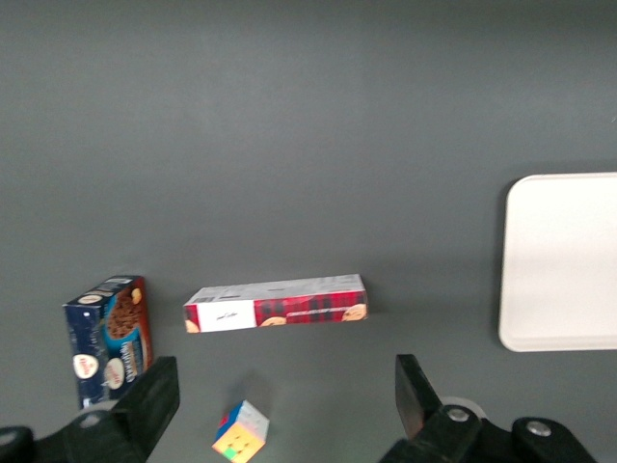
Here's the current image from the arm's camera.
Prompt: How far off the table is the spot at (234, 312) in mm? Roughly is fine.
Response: roughly 87 mm

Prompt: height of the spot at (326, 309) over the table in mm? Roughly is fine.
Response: roughly 86 mm

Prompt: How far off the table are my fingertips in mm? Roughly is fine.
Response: roughly 391 mm

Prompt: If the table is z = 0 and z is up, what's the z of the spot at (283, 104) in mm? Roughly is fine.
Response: roughly 0 mm

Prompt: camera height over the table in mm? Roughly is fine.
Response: roughly 542 mm

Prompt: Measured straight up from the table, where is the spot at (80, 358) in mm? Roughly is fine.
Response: roughly 119 mm

